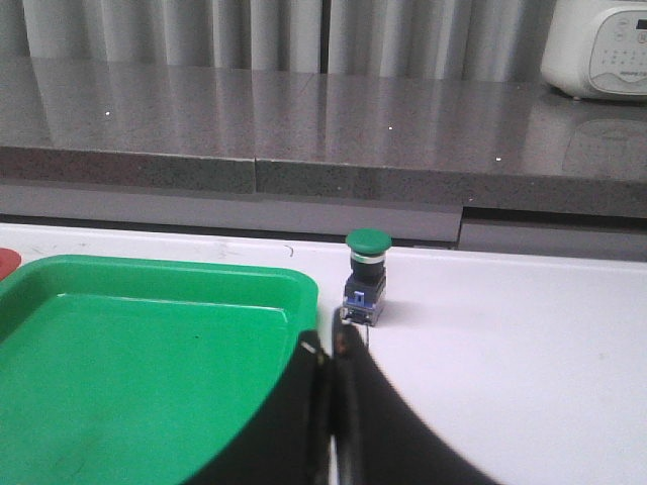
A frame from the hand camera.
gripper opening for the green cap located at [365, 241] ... 37 millimetres
